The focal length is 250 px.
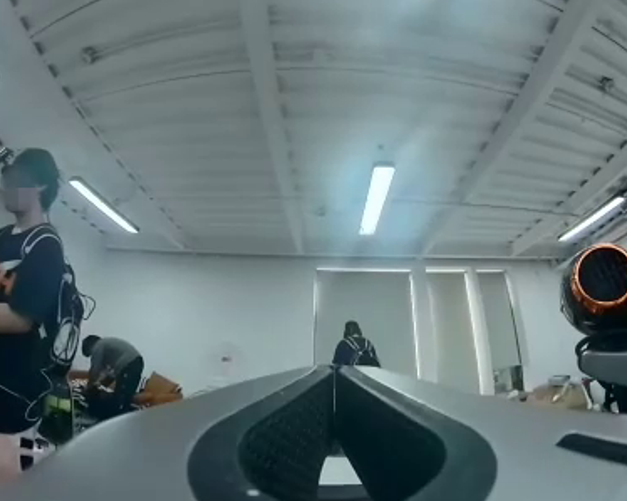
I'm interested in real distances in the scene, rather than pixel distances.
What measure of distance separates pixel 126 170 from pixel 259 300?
2479 mm

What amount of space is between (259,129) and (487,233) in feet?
11.636

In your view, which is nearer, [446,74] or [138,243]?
[446,74]

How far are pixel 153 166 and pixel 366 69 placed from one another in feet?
7.578

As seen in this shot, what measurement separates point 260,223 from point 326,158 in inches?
61.12

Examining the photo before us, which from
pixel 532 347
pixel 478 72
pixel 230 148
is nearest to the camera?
pixel 478 72

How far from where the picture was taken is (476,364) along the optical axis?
3.307 m

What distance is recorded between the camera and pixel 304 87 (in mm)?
1612

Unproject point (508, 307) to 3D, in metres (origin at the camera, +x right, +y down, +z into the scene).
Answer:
(3.399, 1.051, 3.643)

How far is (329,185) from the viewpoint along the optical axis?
8.657 ft

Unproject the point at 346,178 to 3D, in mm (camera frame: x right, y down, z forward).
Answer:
(329, -744, 2515)

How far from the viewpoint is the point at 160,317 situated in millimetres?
3680

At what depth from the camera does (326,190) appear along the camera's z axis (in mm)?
2708

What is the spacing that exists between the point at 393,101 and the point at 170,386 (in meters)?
4.264

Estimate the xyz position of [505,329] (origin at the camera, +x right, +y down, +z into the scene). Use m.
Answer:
(3.226, 1.394, 3.507)

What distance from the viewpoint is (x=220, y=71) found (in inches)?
58.61

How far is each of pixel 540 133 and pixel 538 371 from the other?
3.763 metres

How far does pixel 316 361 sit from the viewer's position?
3.486 m

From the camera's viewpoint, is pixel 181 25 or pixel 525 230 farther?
pixel 525 230

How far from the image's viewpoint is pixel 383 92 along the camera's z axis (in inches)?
62.71

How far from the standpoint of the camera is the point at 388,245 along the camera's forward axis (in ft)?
12.627

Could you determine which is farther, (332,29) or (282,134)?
(282,134)

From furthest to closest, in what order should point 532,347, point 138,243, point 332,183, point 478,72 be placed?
point 138,243
point 532,347
point 332,183
point 478,72
